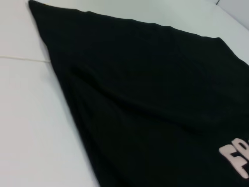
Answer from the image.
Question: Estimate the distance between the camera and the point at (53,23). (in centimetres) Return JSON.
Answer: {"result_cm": 37.4}

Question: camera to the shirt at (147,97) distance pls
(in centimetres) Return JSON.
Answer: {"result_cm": 32.2}

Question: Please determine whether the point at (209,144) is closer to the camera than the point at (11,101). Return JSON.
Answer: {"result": false}

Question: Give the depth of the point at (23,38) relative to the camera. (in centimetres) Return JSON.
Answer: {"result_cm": 32.4}

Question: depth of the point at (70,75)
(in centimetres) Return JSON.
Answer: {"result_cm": 29.4}

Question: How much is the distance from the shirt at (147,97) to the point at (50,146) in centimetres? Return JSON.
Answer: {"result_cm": 14.9}

